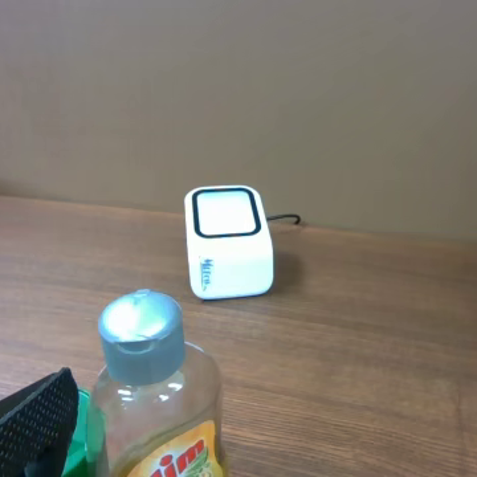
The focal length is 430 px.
> From the camera's point of view, which way should the gripper move to get away from the white barcode scanner, right or left?
Right.
> After mirroring the image top-to-bottom, on which side of the gripper, right or left, would the white barcode scanner sit?
Left.
> For an observer way out past the bottle at column 154, row 408 and the white barcode scanner, facing the camera, which would be the foreground object, the white barcode scanner or the bottle at column 154, row 408?
The white barcode scanner.
> If the camera may only move in a straight line, which of the white barcode scanner or the bottle at column 154, row 408 is the shorter trip to bump?
The bottle.
